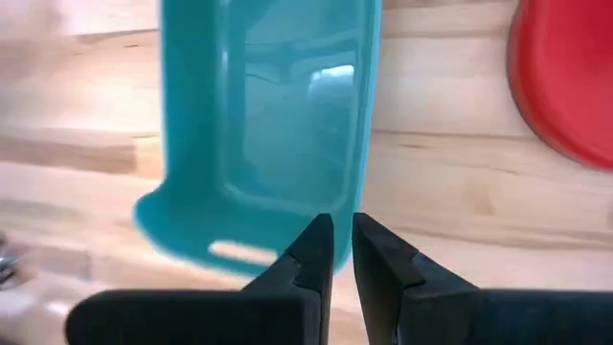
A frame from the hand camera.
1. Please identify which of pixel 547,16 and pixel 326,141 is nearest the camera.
The closer one is pixel 547,16.
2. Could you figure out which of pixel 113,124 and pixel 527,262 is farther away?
It's pixel 113,124.
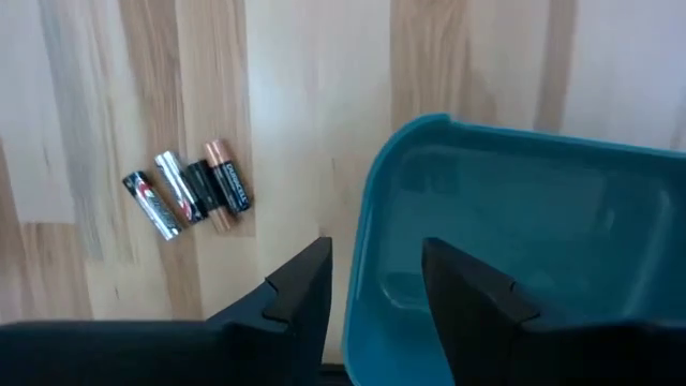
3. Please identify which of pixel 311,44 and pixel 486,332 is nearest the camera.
The closer one is pixel 486,332.
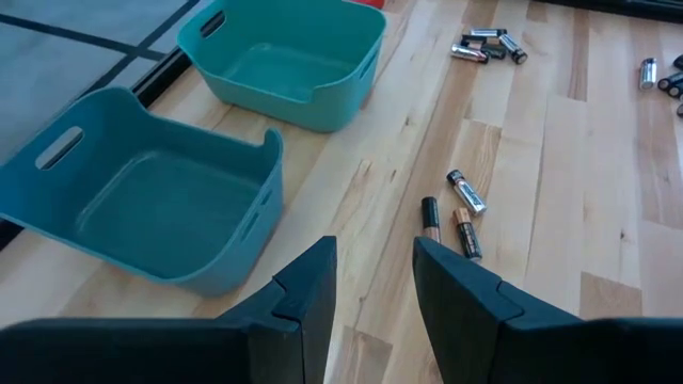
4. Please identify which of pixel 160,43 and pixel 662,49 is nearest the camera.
The closer one is pixel 662,49.
